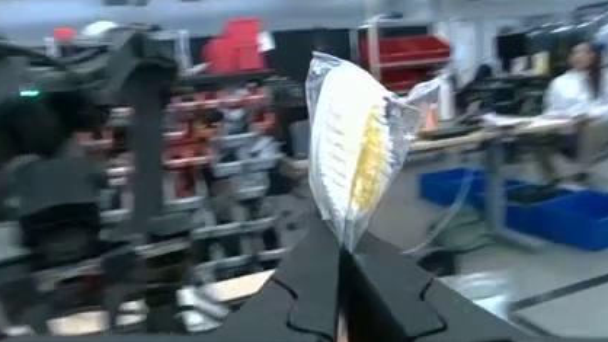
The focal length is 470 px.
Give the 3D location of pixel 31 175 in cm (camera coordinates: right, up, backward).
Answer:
(-18.1, -0.3, -30.4)

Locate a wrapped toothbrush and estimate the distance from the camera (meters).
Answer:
(352,156), 0.100 meters

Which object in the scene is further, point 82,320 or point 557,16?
point 557,16

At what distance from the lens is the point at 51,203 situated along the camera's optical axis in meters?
0.30

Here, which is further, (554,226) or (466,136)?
(554,226)

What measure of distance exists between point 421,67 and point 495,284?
185.53 inches

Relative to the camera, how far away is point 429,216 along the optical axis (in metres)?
3.54

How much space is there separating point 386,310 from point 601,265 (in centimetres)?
298.9

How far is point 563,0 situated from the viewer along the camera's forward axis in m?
5.09

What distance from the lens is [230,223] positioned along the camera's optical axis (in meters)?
2.26

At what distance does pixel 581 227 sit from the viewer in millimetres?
2772

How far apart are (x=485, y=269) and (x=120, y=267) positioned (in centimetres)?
262.7

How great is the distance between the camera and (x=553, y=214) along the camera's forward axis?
113.92 inches

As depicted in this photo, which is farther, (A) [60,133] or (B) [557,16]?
(B) [557,16]

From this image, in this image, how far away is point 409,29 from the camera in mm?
5082

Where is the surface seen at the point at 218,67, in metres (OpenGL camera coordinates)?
(-0.403, 0.488, -2.189)

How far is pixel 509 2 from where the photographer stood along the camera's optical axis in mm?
5089
